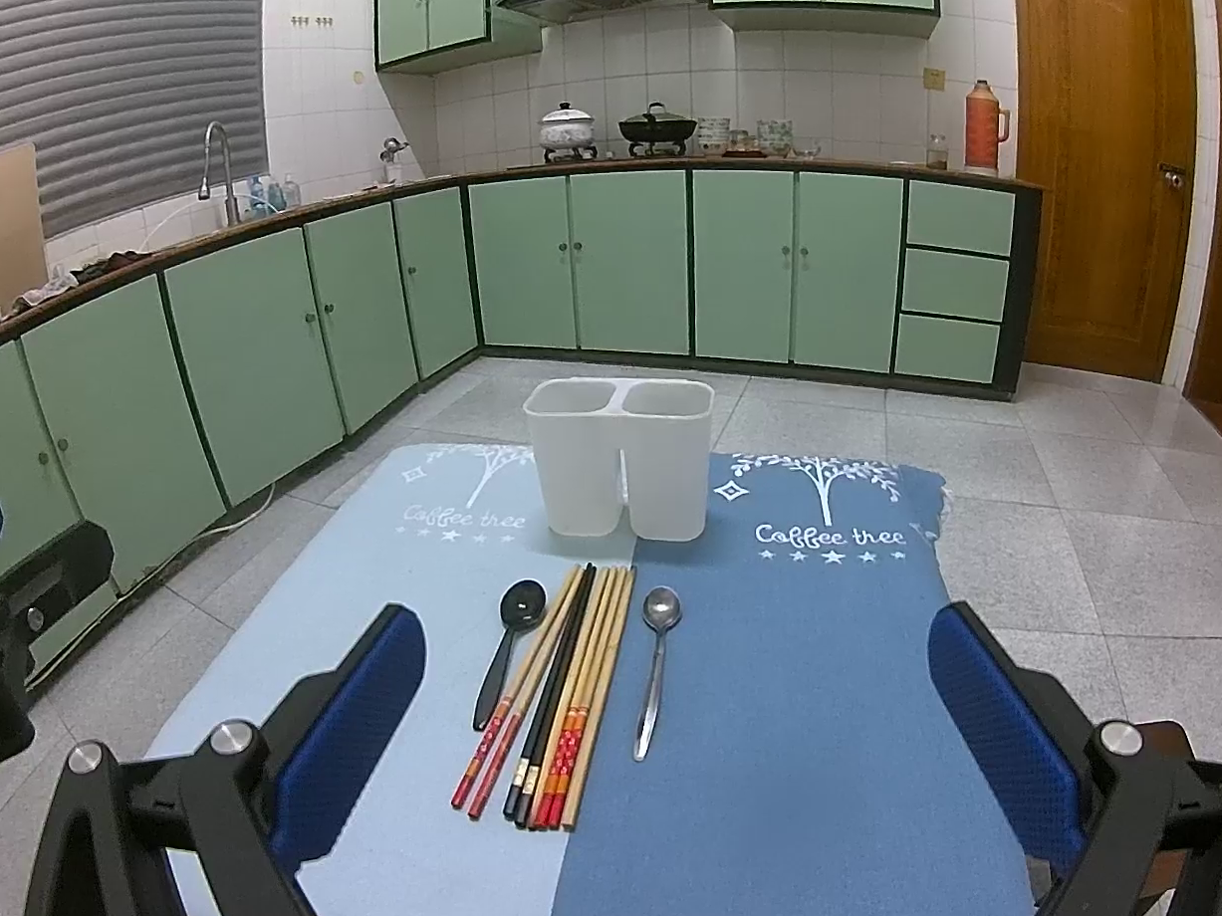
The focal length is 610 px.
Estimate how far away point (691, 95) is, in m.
2.300
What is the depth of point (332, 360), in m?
1.662
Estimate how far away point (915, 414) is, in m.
1.915
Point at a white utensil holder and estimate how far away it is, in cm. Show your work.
Location: (584, 425)
Edges: (534, 453), (707, 462)
Apparent span = √((707 - 534)² + (462 - 453)²) = 173 px
True span ≈ 14.3 cm
Depth = focal length × true span / apparent span = 610 × 14.3 / 173 = 50.4 cm
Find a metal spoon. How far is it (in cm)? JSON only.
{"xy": [661, 609], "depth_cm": 44.2}
